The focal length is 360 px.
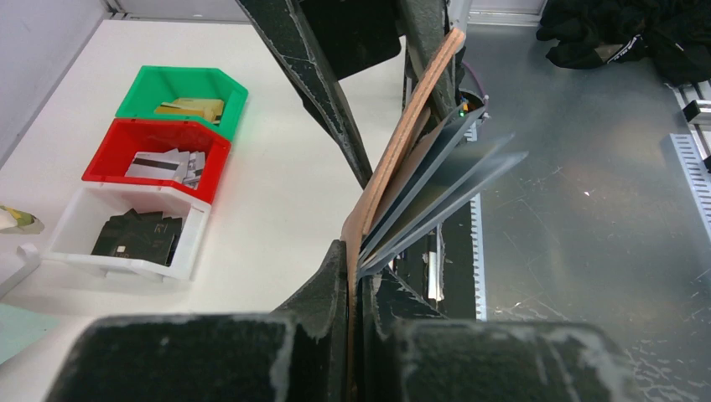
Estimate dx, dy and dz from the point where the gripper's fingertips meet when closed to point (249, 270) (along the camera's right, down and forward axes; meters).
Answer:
(-0.162, 0.081, 0.382)

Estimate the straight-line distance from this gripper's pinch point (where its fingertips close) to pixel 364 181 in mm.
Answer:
28

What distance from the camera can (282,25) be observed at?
13.7 centimetres

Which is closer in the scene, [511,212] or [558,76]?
[511,212]

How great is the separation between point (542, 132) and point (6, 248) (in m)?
0.894

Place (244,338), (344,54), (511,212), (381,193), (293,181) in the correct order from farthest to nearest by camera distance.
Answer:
(293,181), (511,212), (344,54), (381,193), (244,338)

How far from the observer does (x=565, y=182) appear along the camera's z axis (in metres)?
0.586

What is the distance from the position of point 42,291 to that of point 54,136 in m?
0.306

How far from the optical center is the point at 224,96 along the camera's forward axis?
26.39 inches

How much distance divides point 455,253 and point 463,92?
0.326 m

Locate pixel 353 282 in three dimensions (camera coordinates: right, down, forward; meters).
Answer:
(-0.002, 0.022, 0.100)

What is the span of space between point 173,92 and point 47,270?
0.359 m

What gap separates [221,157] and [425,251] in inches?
14.23

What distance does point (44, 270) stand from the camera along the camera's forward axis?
54.2 cm

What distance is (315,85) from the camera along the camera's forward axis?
14.3 centimetres

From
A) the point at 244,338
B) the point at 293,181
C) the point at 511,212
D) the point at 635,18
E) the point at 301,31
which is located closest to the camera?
the point at 244,338

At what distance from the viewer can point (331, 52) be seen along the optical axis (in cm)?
18.2

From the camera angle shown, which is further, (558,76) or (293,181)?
(558,76)

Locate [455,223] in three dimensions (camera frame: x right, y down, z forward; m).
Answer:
(0.145, 0.032, 0.557)

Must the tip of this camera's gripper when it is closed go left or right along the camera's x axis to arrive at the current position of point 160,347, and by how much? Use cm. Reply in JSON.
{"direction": "left", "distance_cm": 1.7}

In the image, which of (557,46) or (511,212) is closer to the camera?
(511,212)

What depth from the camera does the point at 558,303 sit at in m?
0.495

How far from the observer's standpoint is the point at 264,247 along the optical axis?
1.798ft

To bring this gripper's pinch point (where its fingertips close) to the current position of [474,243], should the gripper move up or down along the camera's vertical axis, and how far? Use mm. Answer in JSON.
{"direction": "down", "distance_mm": 43}

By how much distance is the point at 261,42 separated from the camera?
774mm

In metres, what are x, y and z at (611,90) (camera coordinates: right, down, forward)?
(0.474, -0.211, 0.680)

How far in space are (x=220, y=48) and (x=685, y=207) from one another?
898 millimetres
